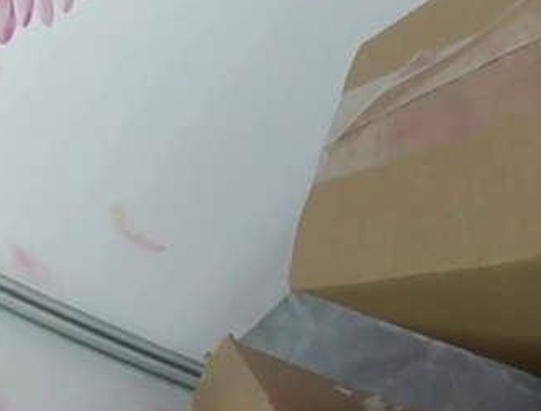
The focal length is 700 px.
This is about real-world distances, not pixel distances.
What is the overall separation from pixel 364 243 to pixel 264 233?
0.44m

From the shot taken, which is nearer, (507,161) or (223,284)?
(507,161)

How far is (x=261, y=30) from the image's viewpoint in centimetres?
53.9

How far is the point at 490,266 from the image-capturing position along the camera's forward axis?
0.19m

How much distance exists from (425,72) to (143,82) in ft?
1.26

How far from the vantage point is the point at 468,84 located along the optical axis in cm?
22.1

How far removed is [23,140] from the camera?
25.73 inches

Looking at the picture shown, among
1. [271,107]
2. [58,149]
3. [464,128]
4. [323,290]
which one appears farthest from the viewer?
[58,149]

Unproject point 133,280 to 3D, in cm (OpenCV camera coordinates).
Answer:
(-15.8, 8.4, 78.0)

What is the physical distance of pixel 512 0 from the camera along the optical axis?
0.22 meters

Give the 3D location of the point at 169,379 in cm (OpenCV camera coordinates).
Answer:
(-13.1, 21.9, 85.9)

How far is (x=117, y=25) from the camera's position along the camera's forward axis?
0.55m

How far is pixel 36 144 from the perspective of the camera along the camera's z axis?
2.159 ft

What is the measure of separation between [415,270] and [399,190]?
0.116 ft

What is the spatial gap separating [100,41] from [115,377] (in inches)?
17.36

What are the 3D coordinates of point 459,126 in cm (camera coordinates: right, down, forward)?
(6.1, -2.6, 21.9)

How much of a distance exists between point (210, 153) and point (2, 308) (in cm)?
36.8

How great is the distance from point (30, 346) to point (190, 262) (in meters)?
0.24

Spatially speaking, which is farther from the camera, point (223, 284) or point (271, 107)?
point (223, 284)

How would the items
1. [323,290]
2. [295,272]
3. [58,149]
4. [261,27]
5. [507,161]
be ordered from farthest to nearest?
1. [58,149]
2. [261,27]
3. [295,272]
4. [323,290]
5. [507,161]

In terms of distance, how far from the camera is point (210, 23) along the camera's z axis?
542mm

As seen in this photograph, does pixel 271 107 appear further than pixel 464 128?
Yes

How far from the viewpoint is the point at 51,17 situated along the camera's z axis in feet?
1.82
